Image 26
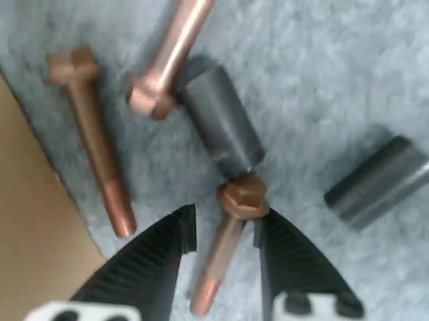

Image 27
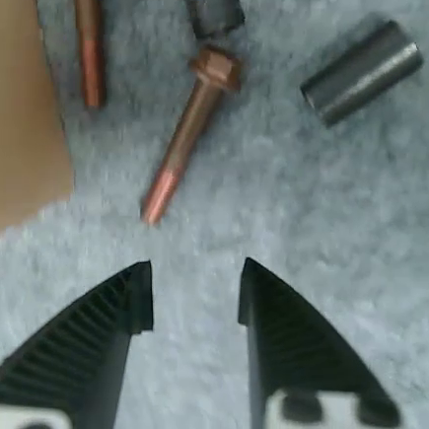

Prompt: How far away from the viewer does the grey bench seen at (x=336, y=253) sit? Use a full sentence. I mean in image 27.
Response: Relative to the camera, the grey bench seen at (x=336, y=253) sits at a depth of 175 mm.

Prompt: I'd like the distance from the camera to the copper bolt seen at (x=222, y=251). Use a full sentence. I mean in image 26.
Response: The picture puts the copper bolt seen at (x=222, y=251) at a depth of 123 mm.

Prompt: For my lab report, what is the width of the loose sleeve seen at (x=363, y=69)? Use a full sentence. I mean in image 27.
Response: From the image, the width of the loose sleeve seen at (x=363, y=69) is estimated at 18 mm.

